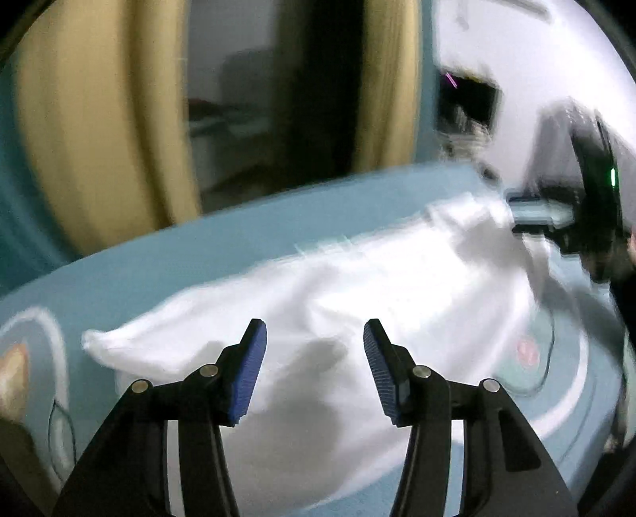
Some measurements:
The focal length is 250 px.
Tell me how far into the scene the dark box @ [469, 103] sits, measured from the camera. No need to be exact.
about 45 in
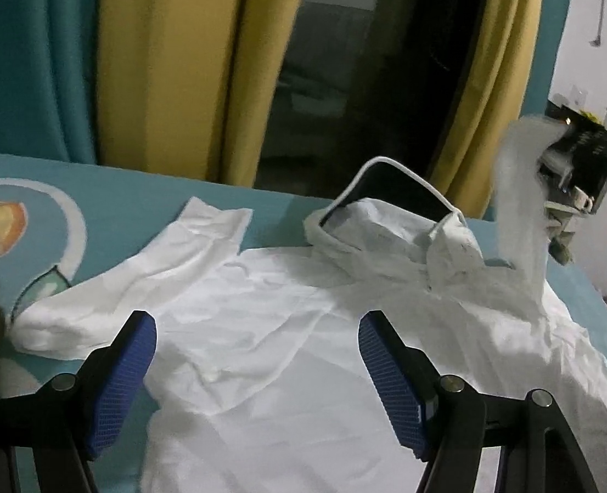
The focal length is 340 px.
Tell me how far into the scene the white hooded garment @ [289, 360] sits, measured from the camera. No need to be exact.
about 10 in
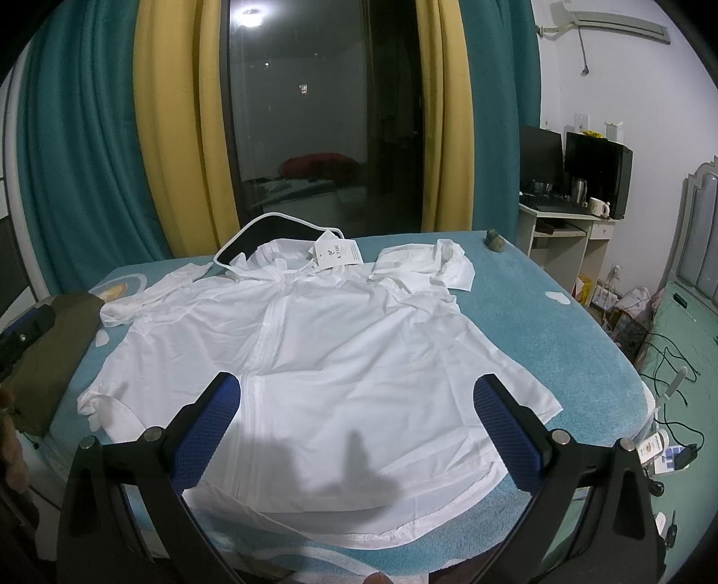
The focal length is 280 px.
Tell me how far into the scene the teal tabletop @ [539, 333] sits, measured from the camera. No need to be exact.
about 13 in
